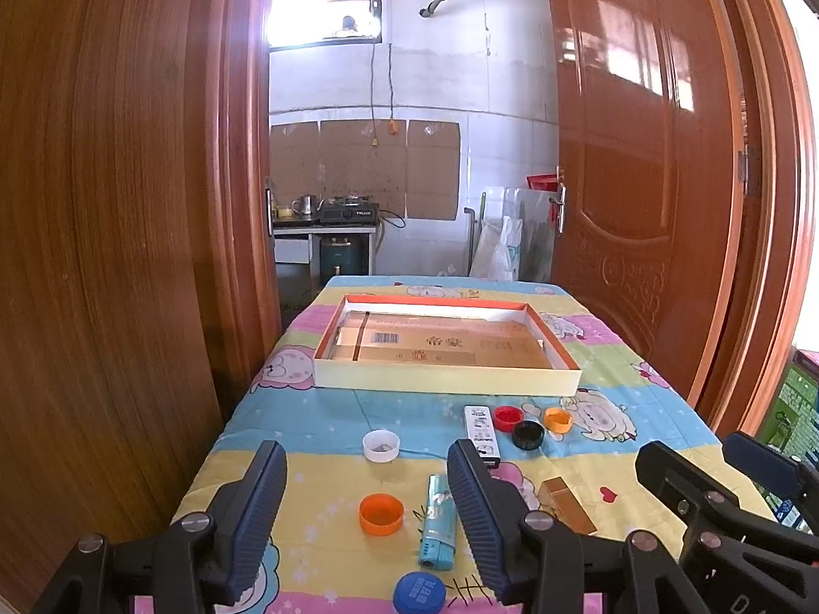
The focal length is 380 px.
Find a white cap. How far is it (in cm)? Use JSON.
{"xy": [380, 445], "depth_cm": 30.4}
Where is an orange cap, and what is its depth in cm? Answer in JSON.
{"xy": [382, 514], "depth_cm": 24.2}
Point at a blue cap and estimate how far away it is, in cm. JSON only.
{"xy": [420, 595], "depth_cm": 17.5}
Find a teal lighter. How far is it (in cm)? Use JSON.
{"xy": [437, 520], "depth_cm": 22.9}
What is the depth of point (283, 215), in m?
2.277
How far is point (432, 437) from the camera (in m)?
0.326
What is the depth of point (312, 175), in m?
2.237
